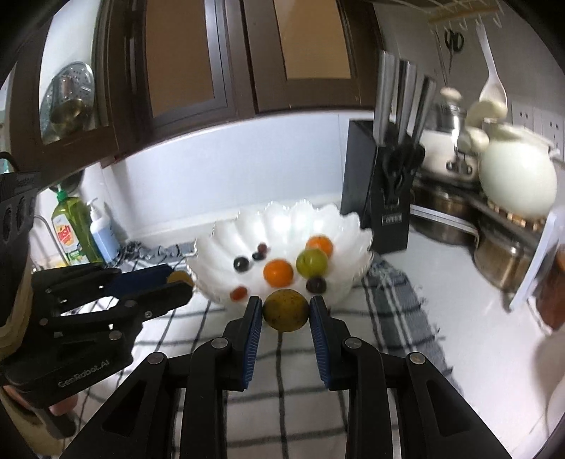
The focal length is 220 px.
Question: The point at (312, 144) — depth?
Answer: 44.2 centimeters.

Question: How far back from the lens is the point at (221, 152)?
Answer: 42.7 centimeters.

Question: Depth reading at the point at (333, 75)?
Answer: 42.8 centimeters.

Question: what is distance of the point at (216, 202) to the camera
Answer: 48.3 centimeters.

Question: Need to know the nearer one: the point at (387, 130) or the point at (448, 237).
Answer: The point at (387, 130).

